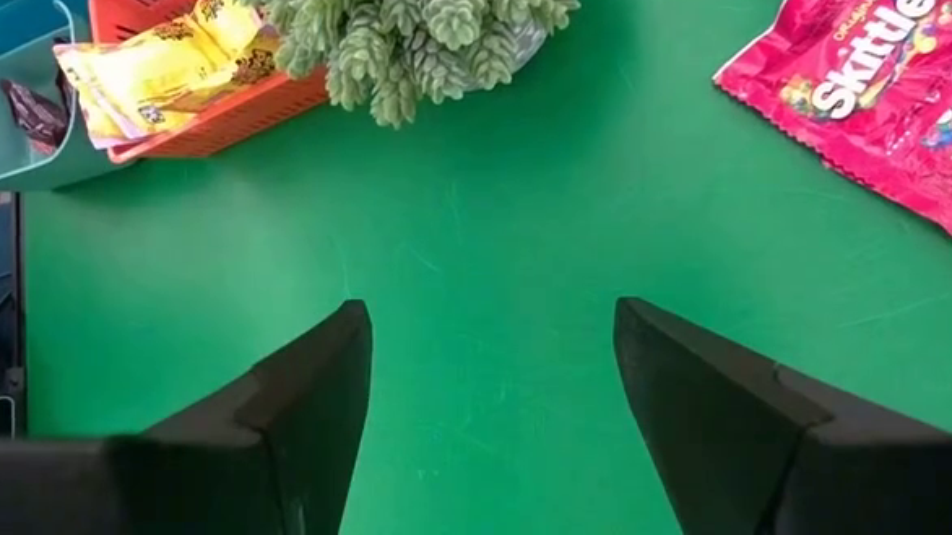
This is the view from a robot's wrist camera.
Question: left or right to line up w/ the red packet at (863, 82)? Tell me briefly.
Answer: From what I can see, right.

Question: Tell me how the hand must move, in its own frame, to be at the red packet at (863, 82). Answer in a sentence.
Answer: Shift 5.9 inches to the right, 1.6 inches up and 4.4 inches forward.

